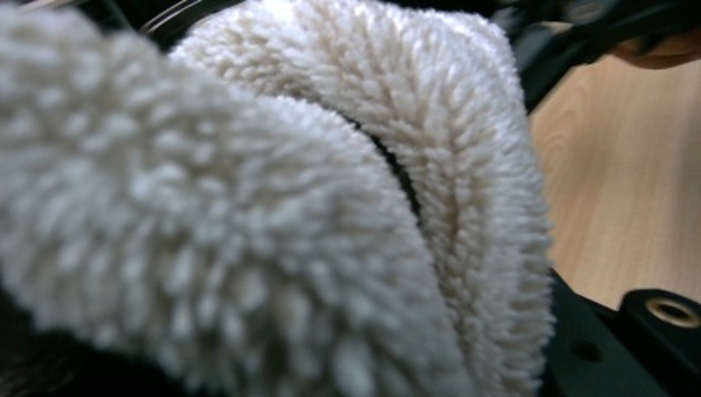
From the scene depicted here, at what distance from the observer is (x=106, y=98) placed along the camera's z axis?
0.048 meters

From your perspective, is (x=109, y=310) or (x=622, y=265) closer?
(x=109, y=310)

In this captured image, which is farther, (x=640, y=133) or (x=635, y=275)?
(x=640, y=133)

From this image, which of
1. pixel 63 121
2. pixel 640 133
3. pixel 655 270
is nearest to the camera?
pixel 63 121

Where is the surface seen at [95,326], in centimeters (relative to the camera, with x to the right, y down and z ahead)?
(-3.4, 1.7, 4.8)

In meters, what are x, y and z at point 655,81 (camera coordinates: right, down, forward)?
(0.267, -0.102, 0.311)

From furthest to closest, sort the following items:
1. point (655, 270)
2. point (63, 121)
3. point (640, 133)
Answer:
point (640, 133) > point (655, 270) > point (63, 121)

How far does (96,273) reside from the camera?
1.89 inches

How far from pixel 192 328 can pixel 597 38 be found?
0.140m

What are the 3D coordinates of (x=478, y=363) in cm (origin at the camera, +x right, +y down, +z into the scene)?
(2.2, 2.8, 6.0)

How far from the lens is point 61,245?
47mm

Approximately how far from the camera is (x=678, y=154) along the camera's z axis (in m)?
0.251

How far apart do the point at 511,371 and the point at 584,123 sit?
306mm

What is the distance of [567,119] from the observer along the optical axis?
0.306 meters

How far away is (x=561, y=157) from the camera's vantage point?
0.274 m

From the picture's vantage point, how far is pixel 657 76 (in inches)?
12.43

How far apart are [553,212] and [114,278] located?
0.835ft

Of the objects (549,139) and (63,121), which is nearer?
(63,121)

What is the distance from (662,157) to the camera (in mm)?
252

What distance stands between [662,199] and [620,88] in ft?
0.456

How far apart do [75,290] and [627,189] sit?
0.296 m

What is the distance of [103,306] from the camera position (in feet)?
0.158

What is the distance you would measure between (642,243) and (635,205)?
1.26 inches
